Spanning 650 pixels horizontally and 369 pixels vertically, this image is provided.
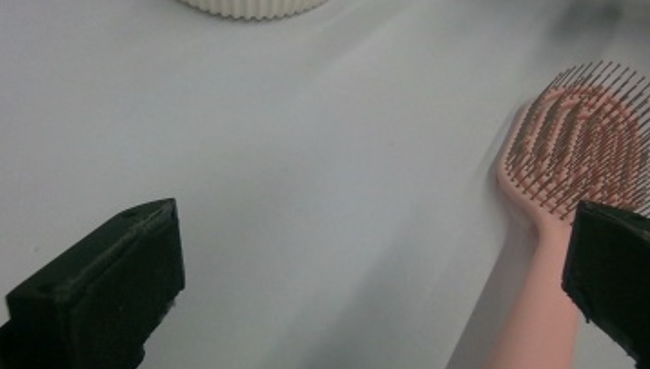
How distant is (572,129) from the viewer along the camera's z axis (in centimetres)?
21.8

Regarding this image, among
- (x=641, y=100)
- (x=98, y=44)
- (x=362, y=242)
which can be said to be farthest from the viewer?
(x=641, y=100)

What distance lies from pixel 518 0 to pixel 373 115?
20.8 cm

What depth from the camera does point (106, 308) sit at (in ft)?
0.210

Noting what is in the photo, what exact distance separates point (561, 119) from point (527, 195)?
0.245 feet

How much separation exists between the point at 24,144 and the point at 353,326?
0.169 meters

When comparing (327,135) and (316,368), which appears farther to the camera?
(327,135)

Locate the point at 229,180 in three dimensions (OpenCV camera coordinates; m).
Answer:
(-0.045, -0.002, 0.187)

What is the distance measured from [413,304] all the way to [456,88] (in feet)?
0.490

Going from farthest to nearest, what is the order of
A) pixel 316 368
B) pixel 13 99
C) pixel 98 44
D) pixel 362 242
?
pixel 98 44 > pixel 13 99 > pixel 362 242 > pixel 316 368

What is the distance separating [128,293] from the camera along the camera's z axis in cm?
7.0

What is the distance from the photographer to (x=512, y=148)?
0.213 metres

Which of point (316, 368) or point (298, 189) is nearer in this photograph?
point (316, 368)

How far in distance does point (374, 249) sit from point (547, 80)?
0.190 metres

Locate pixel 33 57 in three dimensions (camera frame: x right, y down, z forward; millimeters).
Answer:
(-158, -69, 218)

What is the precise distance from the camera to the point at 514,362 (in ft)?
0.419

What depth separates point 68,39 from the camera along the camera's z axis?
0.751 ft

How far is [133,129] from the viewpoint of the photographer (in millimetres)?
197

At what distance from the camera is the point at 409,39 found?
0.274m

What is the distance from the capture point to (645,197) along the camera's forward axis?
0.210 m

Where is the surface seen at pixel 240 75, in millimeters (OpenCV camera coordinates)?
(-49, -63, 230)

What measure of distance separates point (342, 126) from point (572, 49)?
21.0 cm
